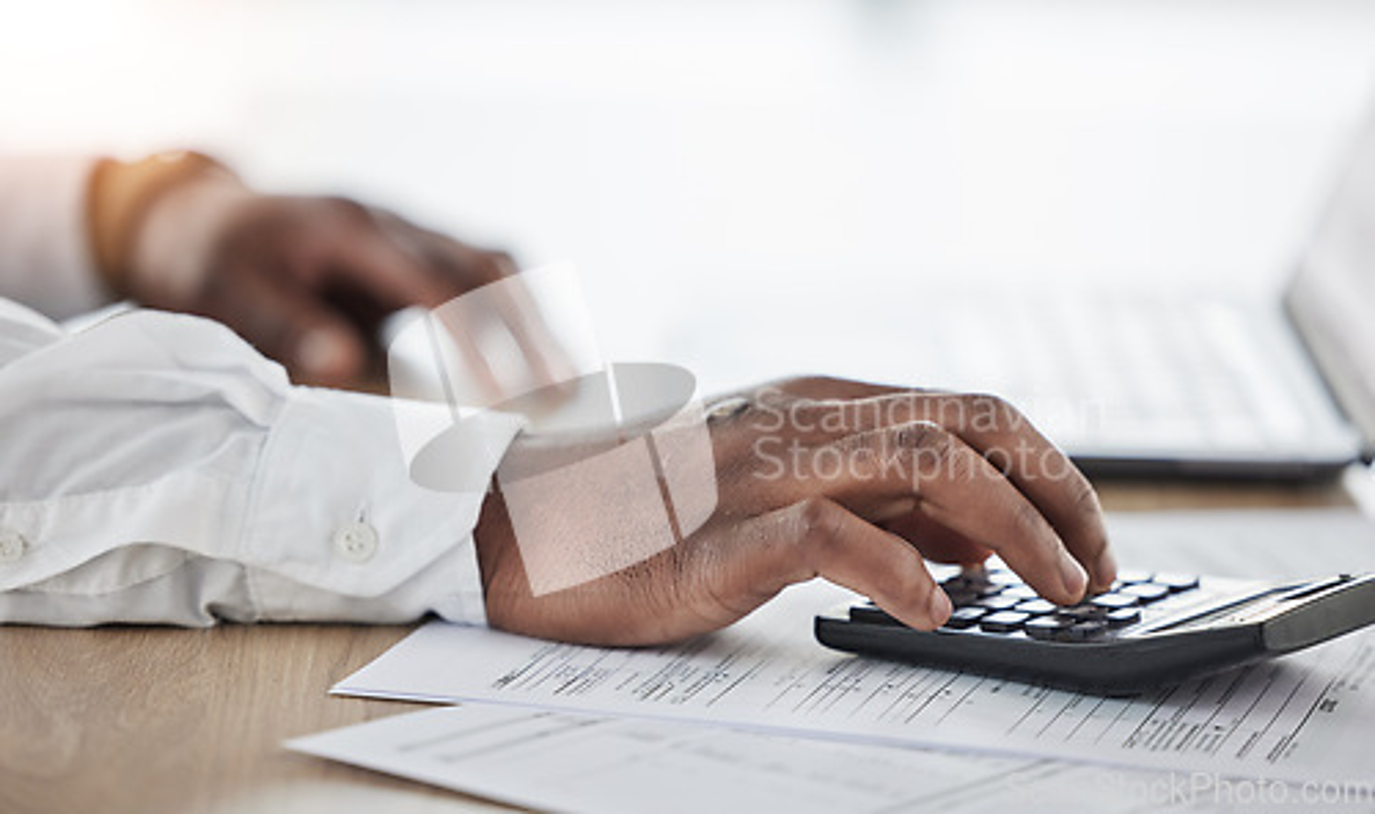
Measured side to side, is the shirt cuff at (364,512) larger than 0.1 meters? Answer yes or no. no
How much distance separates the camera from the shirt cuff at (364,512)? 74.9 centimeters
